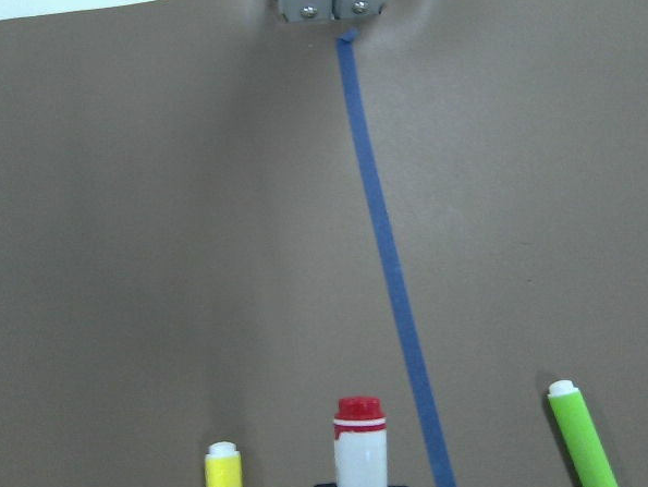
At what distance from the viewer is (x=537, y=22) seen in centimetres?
30.9

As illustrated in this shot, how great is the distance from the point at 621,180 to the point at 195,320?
23.8cm

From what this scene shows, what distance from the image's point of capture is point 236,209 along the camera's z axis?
0.270m

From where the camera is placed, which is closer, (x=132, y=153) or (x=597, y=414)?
(x=597, y=414)

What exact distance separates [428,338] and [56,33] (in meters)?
0.274

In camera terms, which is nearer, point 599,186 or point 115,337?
point 115,337

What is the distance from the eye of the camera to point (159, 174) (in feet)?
0.900

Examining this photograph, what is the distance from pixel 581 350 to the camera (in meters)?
0.250

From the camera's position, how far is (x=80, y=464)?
0.231 meters

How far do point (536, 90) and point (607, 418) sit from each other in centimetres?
18.2

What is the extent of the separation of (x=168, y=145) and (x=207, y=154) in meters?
0.022

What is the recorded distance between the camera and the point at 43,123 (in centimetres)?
27.9

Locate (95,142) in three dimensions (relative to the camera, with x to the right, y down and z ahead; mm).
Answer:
(-126, -56, 279)

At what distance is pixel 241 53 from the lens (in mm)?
299

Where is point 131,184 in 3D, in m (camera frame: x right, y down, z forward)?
(-0.104, -0.032, 0.272)

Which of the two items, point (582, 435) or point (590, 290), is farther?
point (590, 290)

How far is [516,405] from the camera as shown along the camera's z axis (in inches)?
9.55

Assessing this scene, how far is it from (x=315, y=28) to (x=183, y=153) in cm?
11.1

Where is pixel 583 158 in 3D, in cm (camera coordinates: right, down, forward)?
(14.4, -4.7, 28.0)

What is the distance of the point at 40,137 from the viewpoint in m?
0.277

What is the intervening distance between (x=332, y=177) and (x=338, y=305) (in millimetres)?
71
